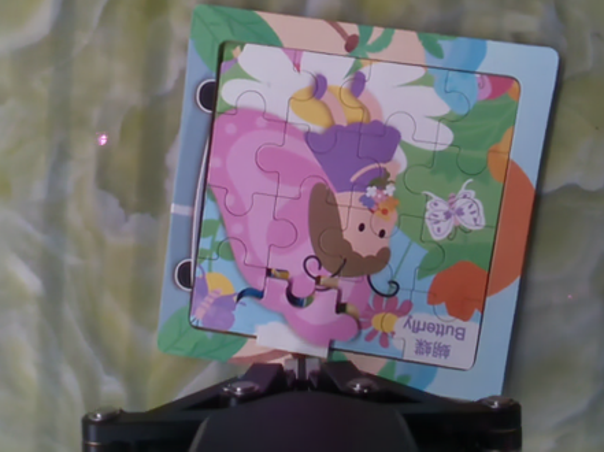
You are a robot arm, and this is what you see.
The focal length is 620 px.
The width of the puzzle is 147 mm.
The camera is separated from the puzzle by 256 mm.
